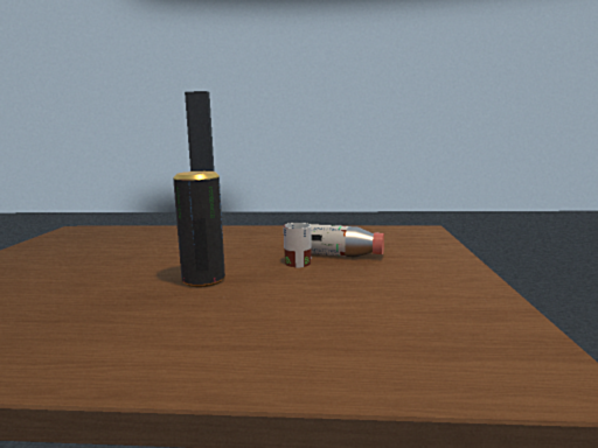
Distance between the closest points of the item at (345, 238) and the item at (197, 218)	122 millimetres
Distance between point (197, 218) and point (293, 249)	141 millimetres
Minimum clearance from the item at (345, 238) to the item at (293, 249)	12 millimetres
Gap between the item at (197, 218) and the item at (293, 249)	87 millimetres
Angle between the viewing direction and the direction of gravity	77 degrees
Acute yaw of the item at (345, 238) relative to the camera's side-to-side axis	18 degrees
